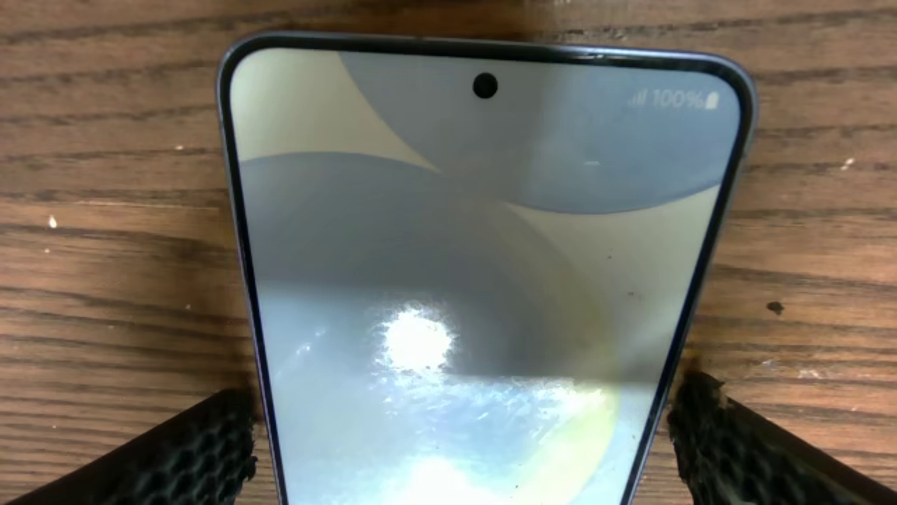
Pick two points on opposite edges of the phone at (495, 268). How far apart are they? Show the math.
Real span ≈ 8.1 cm
Edges: (243, 268), (705, 268)
Span in pixels = 705 − 243 = 462 px
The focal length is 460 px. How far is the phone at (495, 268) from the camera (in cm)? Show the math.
Distance from the camera = focal length × real span / span in pixels = 460 × 8.1 / 462 = 8.1 cm
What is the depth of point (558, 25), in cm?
6.7
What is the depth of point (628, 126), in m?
0.068
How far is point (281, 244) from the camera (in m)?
0.077
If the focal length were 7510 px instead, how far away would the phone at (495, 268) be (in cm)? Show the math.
Distance from the camera = focal length × real span / span in pixels = 7510 × 8.1 / 462 = 131.7 cm
